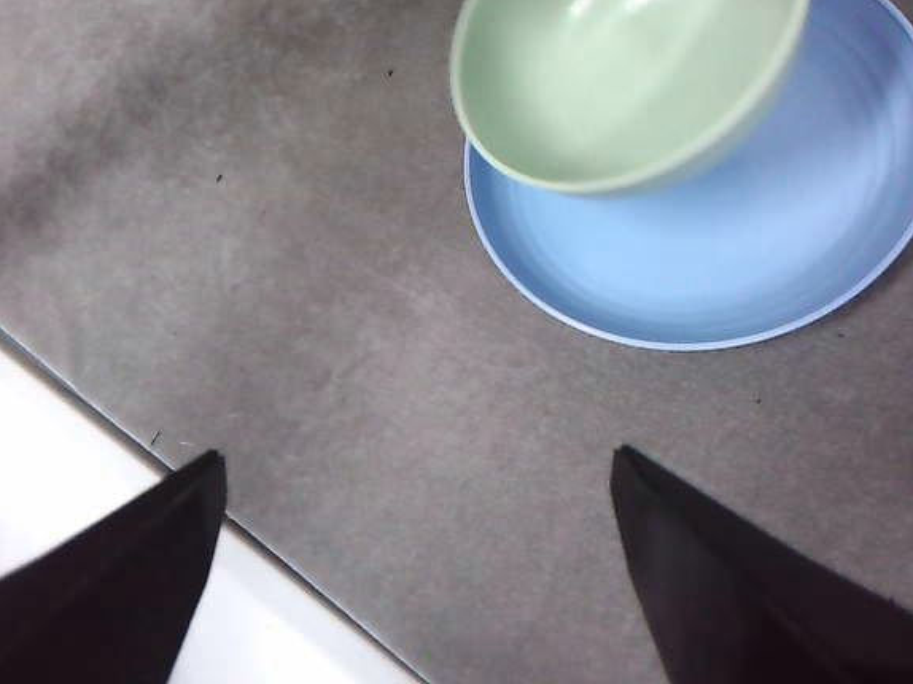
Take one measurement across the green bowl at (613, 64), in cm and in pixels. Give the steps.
Real size ≈ 13.8 cm
Opposite edges: (452, 57), (791, 57)
Size in pixels = 791 - 452 = 339 px
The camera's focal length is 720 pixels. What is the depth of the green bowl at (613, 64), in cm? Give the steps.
Distance from the camera = focal length × real size / size in pixels = 720 × 13.8 / 339 = 29.3 cm
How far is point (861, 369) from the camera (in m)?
0.29
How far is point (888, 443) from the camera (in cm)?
28.2
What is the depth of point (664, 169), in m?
0.25
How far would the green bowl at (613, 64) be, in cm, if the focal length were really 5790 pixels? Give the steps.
Distance from the camera = focal length × real size / size in pixels = 5790 × 13.8 / 339 = 235.7 cm
